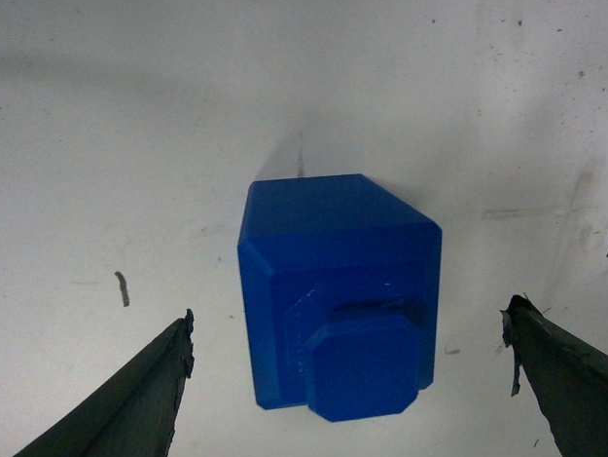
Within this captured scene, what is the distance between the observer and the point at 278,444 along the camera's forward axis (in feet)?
0.610

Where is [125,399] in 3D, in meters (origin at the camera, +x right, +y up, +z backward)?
(-0.033, -0.032, -0.070)

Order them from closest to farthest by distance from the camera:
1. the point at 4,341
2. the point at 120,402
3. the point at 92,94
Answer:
the point at 120,402
the point at 92,94
the point at 4,341

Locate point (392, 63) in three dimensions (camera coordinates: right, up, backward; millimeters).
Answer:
(32, 60, -142)

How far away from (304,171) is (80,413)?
0.106 metres

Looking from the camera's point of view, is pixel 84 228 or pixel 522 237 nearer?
pixel 84 228

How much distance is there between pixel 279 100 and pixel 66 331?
127mm

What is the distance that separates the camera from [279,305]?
3.21 inches

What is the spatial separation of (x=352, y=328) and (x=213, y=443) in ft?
0.481

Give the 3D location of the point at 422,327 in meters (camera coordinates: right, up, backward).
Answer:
(0.026, -0.022, -0.084)

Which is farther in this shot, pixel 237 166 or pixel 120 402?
pixel 237 166

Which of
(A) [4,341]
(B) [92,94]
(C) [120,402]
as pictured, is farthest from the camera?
(A) [4,341]

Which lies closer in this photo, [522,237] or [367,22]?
[367,22]

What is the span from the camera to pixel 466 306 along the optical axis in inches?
6.89

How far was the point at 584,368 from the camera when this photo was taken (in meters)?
0.076

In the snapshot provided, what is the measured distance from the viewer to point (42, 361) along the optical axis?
160mm

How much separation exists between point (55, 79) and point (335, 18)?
0.323 feet

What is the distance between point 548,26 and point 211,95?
12.8 cm

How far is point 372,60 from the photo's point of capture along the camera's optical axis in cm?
14.1

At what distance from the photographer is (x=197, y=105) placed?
138 millimetres

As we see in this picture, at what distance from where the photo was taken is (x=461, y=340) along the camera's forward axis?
0.180 meters

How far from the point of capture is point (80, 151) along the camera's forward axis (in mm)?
139

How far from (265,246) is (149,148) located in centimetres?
8.2
